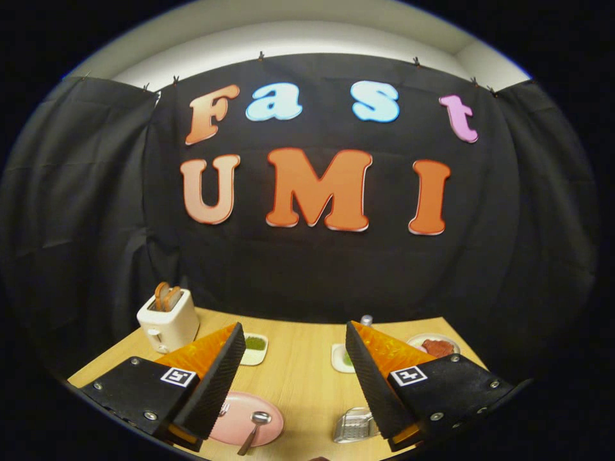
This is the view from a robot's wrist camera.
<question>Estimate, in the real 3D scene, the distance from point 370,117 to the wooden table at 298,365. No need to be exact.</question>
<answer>Approximately 90 cm.</answer>
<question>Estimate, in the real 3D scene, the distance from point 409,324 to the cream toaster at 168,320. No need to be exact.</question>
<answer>Approximately 76 cm.</answer>
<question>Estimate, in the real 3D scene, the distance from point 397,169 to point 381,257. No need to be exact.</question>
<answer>Approximately 35 cm.</answer>
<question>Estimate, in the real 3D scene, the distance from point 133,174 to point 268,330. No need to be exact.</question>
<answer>Approximately 98 cm.</answer>
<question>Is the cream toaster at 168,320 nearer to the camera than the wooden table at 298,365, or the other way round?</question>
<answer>The cream toaster is in front.</answer>
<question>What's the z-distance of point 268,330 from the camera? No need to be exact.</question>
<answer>The camera is 62 cm from point 268,330.</answer>
